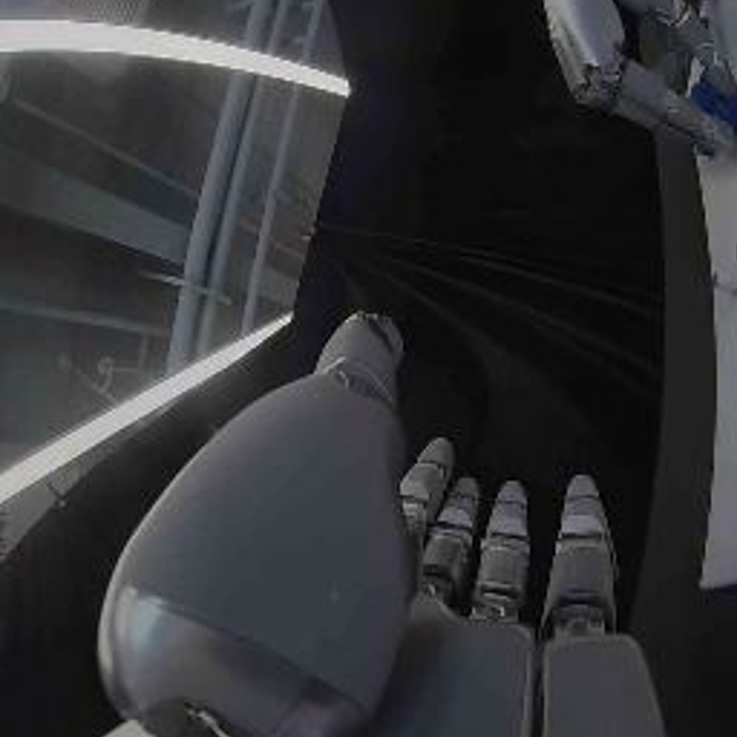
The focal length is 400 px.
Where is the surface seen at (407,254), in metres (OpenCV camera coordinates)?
(0.137, -0.315, 1.326)

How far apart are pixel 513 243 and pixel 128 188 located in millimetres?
2122

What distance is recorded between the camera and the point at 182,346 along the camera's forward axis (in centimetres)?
221.6

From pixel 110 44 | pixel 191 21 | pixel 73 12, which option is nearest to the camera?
pixel 110 44

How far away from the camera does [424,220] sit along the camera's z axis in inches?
51.89

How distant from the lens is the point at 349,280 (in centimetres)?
139.5

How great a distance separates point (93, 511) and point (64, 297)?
1.566 meters

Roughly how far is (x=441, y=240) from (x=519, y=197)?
0.282 meters

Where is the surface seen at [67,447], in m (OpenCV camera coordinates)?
(-1.196, 0.265, 1.248)

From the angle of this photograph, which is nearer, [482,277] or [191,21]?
[482,277]

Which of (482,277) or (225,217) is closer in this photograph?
(482,277)

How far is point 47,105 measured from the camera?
56.13 inches

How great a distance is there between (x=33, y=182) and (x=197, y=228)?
989mm

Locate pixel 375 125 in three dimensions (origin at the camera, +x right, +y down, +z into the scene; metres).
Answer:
(0.043, -0.820, 1.518)

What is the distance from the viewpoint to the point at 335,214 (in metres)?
1.545

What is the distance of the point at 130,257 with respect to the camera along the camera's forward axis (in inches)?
81.92

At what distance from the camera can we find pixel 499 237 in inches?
45.97

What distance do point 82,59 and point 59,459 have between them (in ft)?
5.689

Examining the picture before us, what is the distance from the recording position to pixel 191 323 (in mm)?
2228

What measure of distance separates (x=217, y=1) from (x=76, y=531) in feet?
9.503

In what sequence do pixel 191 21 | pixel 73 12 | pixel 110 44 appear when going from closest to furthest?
pixel 110 44 < pixel 73 12 < pixel 191 21

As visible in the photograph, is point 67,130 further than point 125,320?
No

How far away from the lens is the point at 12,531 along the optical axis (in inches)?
61.18
